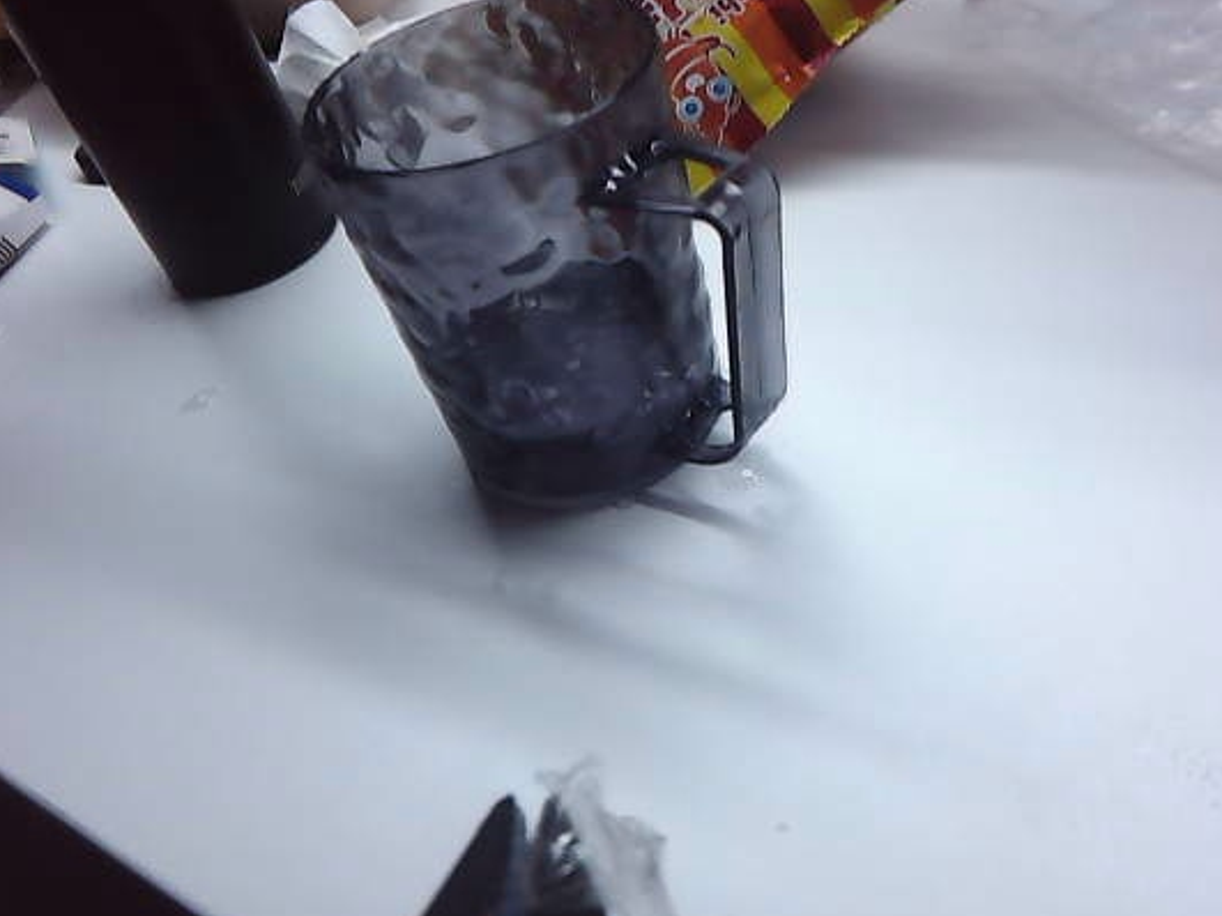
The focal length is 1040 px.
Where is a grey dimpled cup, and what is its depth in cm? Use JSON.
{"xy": [558, 380], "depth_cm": 22.7}
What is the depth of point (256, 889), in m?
0.203
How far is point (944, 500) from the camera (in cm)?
23.4
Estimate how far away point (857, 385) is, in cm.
26.6
